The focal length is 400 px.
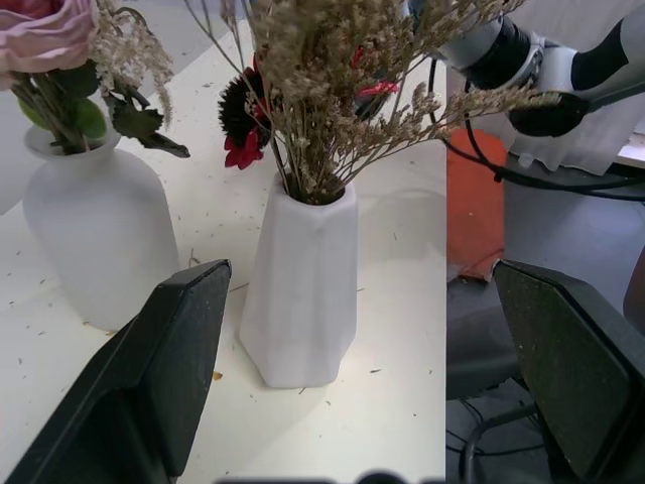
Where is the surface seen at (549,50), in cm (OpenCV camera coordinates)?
(20.6, -17.8, 35.4)

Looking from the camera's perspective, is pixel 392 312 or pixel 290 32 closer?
pixel 290 32

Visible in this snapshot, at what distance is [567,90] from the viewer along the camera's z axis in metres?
0.356

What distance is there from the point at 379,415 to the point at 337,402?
0.092 feet

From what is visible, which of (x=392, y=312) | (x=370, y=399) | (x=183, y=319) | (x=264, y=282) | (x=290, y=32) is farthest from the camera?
(x=392, y=312)

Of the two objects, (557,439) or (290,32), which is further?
(290,32)

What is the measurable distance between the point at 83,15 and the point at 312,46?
7.9 cm

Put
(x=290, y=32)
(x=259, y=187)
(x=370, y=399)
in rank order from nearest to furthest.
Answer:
(x=290, y=32)
(x=370, y=399)
(x=259, y=187)

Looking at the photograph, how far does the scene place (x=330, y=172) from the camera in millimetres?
168

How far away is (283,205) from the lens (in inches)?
6.84

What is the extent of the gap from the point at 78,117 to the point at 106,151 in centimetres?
2.7

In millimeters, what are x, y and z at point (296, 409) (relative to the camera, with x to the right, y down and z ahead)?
(-16, 103, 249)

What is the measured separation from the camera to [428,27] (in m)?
0.128

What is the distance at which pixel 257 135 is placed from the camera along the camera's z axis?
195 mm

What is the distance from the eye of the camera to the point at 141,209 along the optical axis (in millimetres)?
228

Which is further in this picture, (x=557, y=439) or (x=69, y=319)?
(x=69, y=319)

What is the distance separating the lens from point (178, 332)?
0.232 feet

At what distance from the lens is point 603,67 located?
1.096 ft

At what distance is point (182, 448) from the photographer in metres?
0.073

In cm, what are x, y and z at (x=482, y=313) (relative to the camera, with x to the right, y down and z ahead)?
(19.7, 8.3, 49.0)

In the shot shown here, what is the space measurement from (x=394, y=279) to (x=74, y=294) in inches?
9.21

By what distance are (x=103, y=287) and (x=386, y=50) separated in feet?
0.721

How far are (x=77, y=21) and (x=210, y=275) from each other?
107 millimetres
